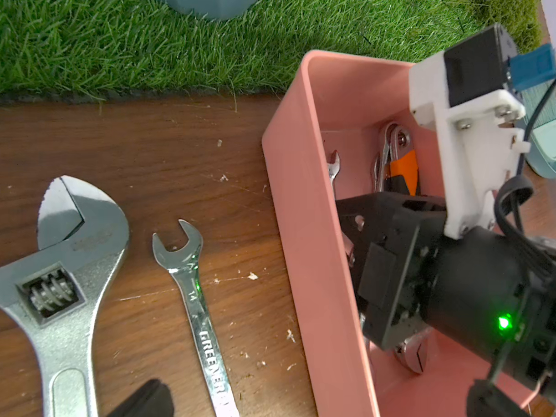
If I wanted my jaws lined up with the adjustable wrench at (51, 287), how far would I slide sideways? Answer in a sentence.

I need to move sideways to line up with the adjustable wrench at (51, 287), and the move is 0.133 m left.

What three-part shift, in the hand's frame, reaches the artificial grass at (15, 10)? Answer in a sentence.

The arm brings its fingertips to the artificial grass at (15, 10) by translating the gripper 0.156 m left, 0.101 m up and 0.123 m forward.

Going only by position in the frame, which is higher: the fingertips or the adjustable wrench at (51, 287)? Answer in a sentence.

In the frame, the adjustable wrench at (51, 287) appears higher than the fingertips.

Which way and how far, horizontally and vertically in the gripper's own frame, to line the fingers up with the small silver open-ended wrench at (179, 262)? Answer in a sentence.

In the gripper's frame, pointing the fingers straight at the small silver open-ended wrench at (179, 262) calls for a shift of 0.084 m left and 0.028 m down.

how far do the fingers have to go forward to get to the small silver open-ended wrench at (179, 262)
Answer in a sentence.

To be level with the small silver open-ended wrench at (179, 262), the gripper must still advance 0.093 m.

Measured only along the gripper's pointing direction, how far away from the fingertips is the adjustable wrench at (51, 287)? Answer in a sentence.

The forward offset of the adjustable wrench at (51, 287) from the gripper's fingertips along the gripper's pointing direction is 0.058 m.

